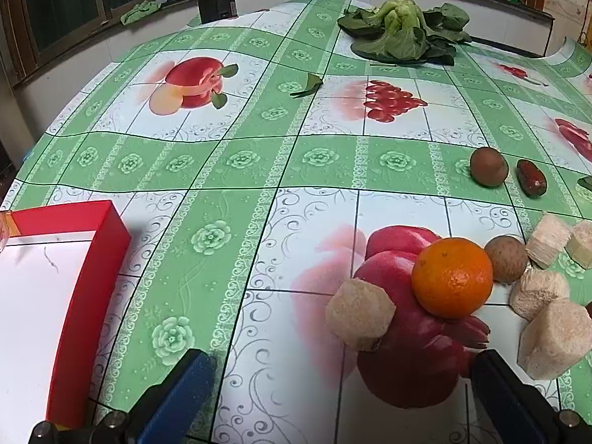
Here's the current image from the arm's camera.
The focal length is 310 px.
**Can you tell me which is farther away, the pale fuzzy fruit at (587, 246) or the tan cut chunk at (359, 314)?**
I'd go with the pale fuzzy fruit.

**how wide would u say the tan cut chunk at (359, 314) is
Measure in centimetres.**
Maybe 2.4 cm.

